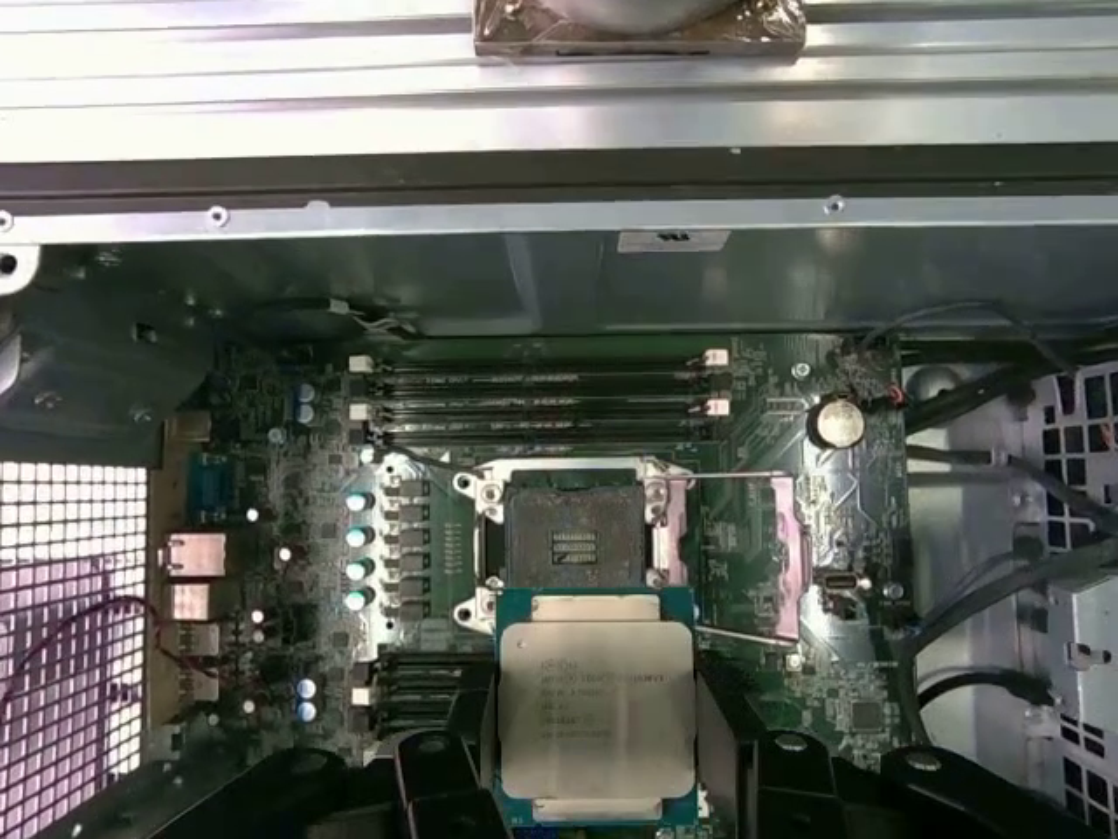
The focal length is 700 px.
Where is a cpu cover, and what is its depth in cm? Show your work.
Position in the image: (769, 556)
Edge pixels: (739, 480), (745, 632)
Apparent span = √((745 − 739)² + (632 − 480)²) = 152 px
True span ≈ 6.4 cm
Depth = focal length × true span ÷ apparent span = 700 × 6.4 ÷ 152 = 29.5 cm
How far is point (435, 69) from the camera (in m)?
0.337
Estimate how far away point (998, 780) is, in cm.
10.1
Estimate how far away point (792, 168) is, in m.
0.153
